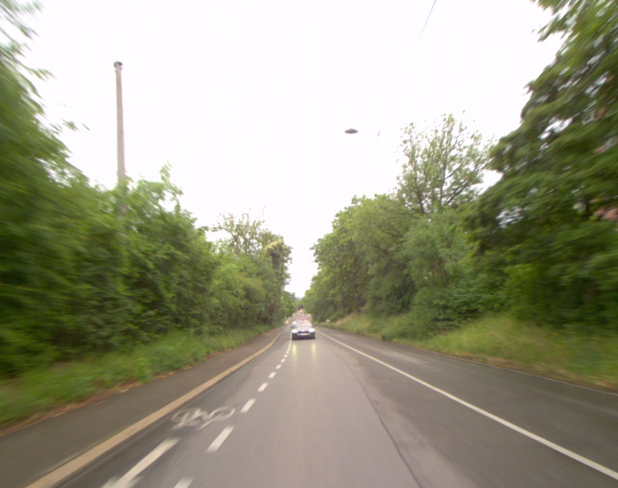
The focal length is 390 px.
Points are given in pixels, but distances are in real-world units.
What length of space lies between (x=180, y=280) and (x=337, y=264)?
37858mm

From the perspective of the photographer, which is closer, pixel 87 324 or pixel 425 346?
pixel 87 324

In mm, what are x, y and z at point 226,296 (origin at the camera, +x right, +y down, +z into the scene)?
(-4449, 2827, 21132)

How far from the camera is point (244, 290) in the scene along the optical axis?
994 inches

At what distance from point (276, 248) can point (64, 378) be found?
45217 millimetres

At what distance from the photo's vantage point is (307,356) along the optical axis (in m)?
16.5

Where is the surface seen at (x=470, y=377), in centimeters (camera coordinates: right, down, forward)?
(452, 372, 1051)

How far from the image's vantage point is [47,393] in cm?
627

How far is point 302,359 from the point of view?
15380 millimetres

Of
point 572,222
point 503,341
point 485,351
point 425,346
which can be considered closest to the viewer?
point 572,222

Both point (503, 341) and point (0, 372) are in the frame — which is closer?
point (0, 372)

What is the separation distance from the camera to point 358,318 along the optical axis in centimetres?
5030

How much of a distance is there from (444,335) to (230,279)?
38.9ft

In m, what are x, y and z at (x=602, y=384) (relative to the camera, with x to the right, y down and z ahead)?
(6.33, 3.01, 8.09)

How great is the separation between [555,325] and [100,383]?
43.4ft

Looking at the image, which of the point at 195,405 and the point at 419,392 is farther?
the point at 419,392

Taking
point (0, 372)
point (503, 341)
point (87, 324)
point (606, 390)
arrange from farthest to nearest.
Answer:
point (503, 341) > point (87, 324) > point (606, 390) > point (0, 372)

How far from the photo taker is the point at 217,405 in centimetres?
746

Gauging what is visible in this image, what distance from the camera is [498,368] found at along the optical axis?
467 inches

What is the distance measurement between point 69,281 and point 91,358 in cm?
222

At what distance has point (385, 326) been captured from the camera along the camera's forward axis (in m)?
30.9

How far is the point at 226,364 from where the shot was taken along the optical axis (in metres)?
13.5

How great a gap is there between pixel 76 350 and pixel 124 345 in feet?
5.58
